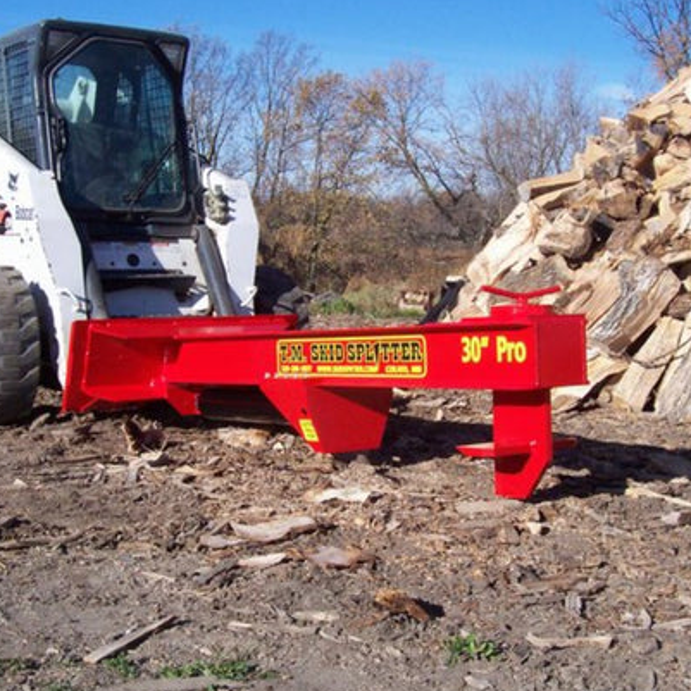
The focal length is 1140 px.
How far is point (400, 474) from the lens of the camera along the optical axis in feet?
21.5

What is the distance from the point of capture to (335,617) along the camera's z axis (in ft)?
14.5

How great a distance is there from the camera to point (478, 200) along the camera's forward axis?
3043cm

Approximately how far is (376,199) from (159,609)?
23.9 metres

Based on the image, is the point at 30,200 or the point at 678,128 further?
the point at 678,128

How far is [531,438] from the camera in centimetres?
553

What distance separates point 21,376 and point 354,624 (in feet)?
12.3

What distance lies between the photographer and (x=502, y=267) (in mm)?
11209

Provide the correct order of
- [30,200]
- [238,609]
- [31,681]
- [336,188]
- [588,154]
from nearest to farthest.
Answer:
[31,681] → [238,609] → [30,200] → [588,154] → [336,188]

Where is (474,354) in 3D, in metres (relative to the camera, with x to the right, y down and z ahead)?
(0.61, 0.04, 5.38)

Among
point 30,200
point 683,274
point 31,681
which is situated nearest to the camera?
point 31,681

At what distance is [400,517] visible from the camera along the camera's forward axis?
5772 mm

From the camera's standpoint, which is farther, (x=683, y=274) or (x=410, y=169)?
(x=410, y=169)

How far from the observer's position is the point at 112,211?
7.98 meters

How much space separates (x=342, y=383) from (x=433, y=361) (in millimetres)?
701

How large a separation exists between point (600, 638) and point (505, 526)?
1.34 metres

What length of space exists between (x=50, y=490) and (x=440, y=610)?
2.75 m

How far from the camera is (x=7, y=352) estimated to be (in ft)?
23.9

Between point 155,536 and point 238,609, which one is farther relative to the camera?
point 155,536

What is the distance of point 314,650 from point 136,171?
16.1 ft

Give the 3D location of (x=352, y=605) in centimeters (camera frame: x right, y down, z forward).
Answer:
(3, 104, 456)

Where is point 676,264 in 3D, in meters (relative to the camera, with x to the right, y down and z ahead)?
(2.73, -0.67, 9.32)

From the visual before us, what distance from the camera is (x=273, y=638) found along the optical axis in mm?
4244
